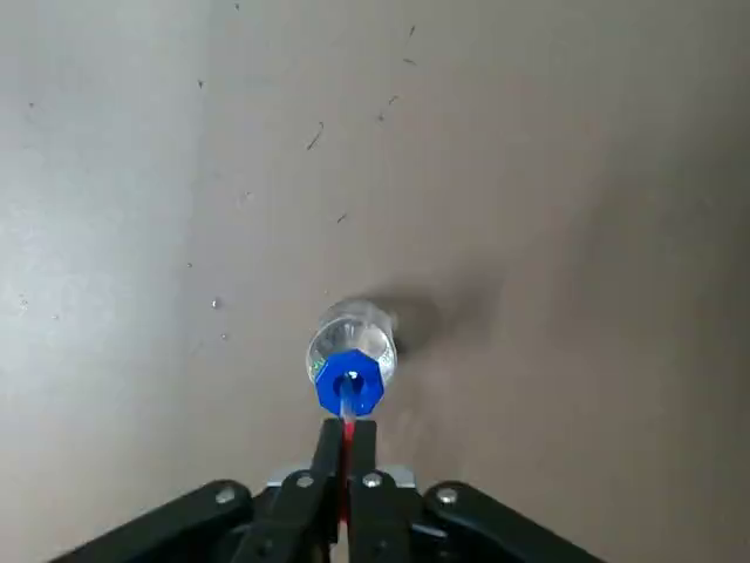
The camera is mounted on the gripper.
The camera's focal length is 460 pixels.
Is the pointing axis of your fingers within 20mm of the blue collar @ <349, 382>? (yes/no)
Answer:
Yes
